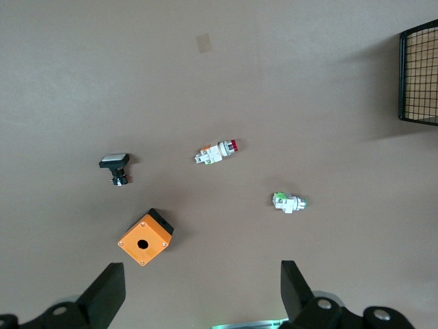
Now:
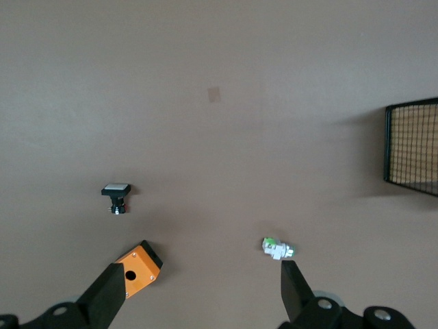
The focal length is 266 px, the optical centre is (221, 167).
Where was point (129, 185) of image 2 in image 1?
[126, 154]
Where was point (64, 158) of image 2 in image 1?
[55, 134]
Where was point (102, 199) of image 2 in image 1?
[102, 172]
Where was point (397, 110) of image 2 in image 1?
[414, 35]
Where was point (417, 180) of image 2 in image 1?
[437, 114]
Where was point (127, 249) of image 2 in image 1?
[136, 219]
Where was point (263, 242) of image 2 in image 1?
[274, 198]
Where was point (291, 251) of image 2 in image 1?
[303, 204]
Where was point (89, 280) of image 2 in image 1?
[104, 252]
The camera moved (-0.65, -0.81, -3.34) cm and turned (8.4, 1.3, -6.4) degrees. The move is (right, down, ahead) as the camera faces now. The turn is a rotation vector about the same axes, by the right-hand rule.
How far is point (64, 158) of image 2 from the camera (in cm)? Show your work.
Match in image 1: (55, 134)
Lens distortion: small
Corrected for the turn = (55, 134) rotated by (-8.4, -1.3, 6.4) degrees = (51, 154)
Shift in x = 51 - 64 = -13 px
Pixels from centre = 51 - 221 = -170 px
Depth = (focal length * move right - pixels from centre * move ahead) / shift = (266 * (-0.65) - (-170) * (-3.34)) / (-13) = (-172.9 - 567.8) / (-13) = -740.7 / (-13) = 57.0 cm
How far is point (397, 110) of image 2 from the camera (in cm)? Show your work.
Match in image 1: (414, 35)
Lens distortion: small
Corrected for the turn = (414, 35) rotated by (-8.4, -1.3, 6.4) degrees = (406, 102)
Shift in x = 406 - 397 = 9 px, too small to triangulate
Estimated depth ~ 53.0 cm
